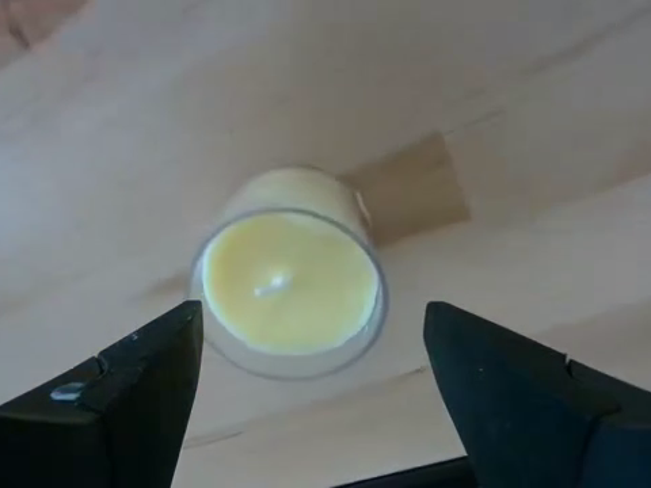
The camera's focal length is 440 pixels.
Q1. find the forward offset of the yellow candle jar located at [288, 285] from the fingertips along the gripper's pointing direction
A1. Only counting the approach direction, the yellow candle jar located at [288, 285] is forward of the fingertip plane by 0.013 m.

